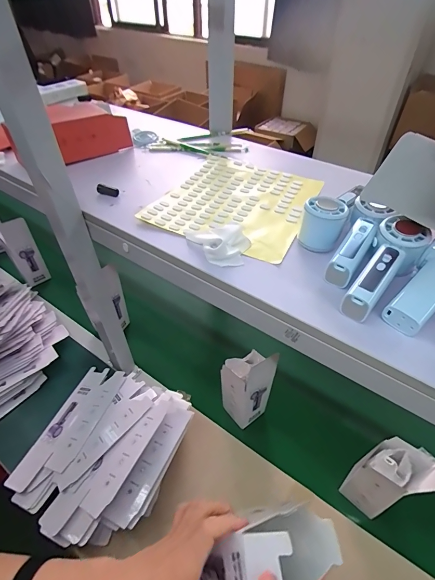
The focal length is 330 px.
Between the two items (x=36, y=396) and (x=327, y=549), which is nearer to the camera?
(x=327, y=549)

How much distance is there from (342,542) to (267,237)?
1.844 feet

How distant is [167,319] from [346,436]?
655 mm

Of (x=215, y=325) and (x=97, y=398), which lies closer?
(x=97, y=398)

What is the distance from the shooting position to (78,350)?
88.9 cm

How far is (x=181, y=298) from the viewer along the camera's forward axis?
3.359ft

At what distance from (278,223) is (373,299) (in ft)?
0.669

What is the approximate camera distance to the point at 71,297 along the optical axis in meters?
1.035

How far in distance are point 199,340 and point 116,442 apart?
43.0 centimetres

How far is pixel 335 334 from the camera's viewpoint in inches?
14.70

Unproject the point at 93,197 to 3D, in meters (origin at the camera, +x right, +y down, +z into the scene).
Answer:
(-0.208, -0.156, 0.554)

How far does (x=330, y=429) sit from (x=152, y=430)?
2.081ft

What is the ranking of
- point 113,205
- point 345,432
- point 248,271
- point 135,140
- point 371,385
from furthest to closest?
1. point 345,432
2. point 135,140
3. point 113,205
4. point 248,271
5. point 371,385

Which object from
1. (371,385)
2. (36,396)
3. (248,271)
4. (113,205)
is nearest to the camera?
(371,385)

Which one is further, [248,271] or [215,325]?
[215,325]

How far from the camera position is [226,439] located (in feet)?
2.402

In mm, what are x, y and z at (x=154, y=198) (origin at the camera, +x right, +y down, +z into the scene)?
(-106, -156, 558)

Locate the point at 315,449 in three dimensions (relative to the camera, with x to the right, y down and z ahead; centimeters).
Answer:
(30.6, 50.0, 103.3)

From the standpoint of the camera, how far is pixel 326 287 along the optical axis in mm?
419

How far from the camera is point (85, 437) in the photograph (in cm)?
69.0

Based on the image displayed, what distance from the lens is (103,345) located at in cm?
89.7

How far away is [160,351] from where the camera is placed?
1.005 m

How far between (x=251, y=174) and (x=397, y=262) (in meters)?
0.327
